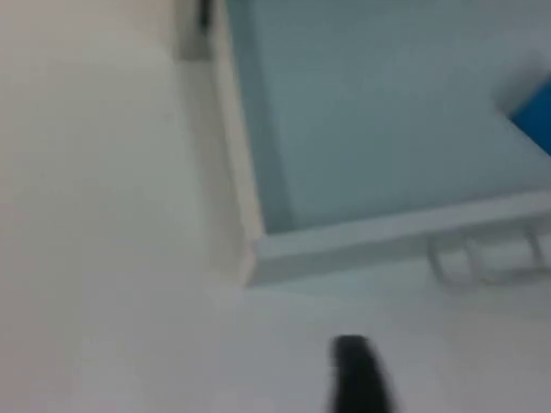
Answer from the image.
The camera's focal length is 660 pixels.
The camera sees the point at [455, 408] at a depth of 35 centimeters.
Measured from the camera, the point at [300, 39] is 44 centimeters away.
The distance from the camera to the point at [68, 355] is 34 centimeters.
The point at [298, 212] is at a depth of 39 centimeters.
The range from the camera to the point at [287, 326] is 36 centimeters.
